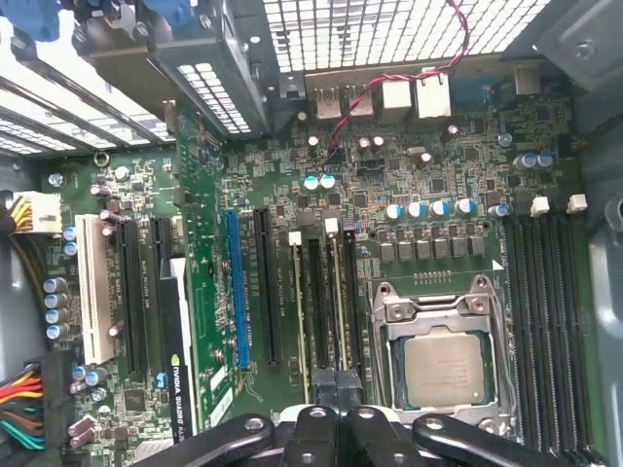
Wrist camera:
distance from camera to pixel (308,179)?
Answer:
22.3 cm.
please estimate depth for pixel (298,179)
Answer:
23.0 cm.
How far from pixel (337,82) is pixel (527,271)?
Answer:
15.4 cm.
